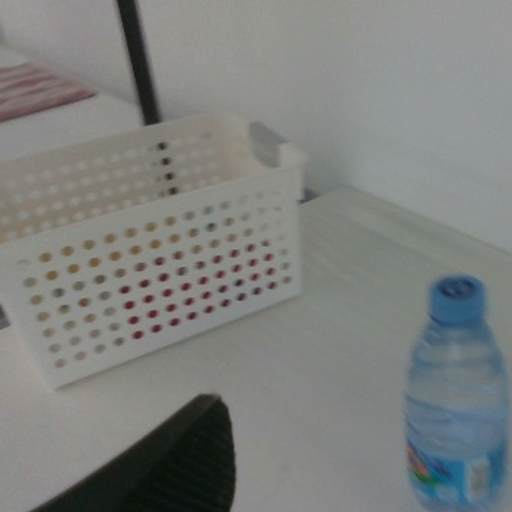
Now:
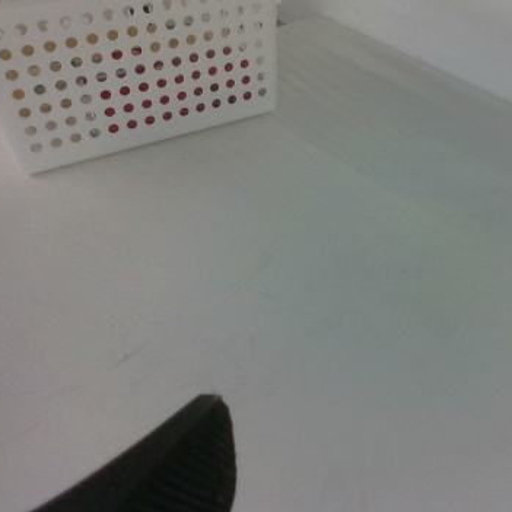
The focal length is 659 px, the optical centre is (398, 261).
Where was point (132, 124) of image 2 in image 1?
[156, 328]
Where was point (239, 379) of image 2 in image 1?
out of view
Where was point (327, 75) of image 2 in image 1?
[353, 252]
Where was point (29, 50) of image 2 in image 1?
[54, 275]
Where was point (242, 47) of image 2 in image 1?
[266, 242]
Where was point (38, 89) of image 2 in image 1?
[63, 309]
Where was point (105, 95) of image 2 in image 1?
[129, 305]
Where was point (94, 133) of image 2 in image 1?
[118, 342]
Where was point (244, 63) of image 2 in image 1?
[268, 257]
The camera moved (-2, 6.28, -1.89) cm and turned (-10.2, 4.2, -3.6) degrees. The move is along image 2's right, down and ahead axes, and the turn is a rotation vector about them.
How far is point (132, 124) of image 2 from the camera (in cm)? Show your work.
In image 1: (156, 328)
Lens distortion: small
Corrected for the turn = (156, 328) rotated by (10.2, -4.2, 3.6) degrees = (99, 193)
Parallax in y = 193 - 124 = 69 px
Pixels from centre = 193 - 261 = -68 px
Depth = (focal length * move down - pixels from centre * move ahead) / parallax = (659 * 6.28 - (-68) * (-1.89)) / 69 = (4138.52 - 128.52) / 69 = 4010 / 69 = 58.1 cm
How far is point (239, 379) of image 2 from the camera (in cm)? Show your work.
In image 1: out of view, so can't triangulate
Estimated depth ≈ 41.5 cm
